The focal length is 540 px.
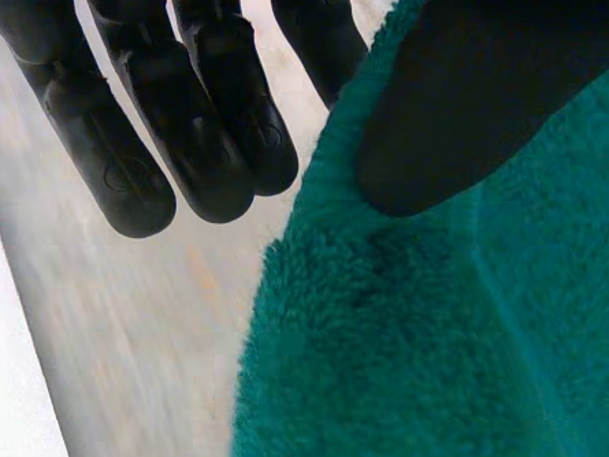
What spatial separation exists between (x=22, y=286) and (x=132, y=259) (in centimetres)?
14.1

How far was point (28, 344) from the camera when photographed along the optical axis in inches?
24.50

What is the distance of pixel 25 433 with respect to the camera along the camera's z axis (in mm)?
568

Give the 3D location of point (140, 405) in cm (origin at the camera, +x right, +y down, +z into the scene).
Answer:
(-19.7, 21.3, 63.4)

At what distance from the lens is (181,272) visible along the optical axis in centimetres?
63.1

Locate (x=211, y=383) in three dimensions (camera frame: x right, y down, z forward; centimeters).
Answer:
(-11.1, 18.5, 63.5)

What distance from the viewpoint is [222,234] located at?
631 millimetres

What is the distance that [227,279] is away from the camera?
2.074 feet

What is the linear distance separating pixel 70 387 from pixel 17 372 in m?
0.066

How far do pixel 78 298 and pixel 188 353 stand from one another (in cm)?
14.6

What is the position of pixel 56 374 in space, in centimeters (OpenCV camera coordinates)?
(-29.7, 17.5, 63.0)

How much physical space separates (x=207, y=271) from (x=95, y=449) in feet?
0.841

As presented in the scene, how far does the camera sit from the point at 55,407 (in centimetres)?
63.1

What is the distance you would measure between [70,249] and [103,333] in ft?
0.351

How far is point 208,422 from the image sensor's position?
63.7cm

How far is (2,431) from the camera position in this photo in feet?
1.772

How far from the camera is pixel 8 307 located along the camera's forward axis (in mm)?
618

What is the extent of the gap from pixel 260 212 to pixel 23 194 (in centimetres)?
28.8
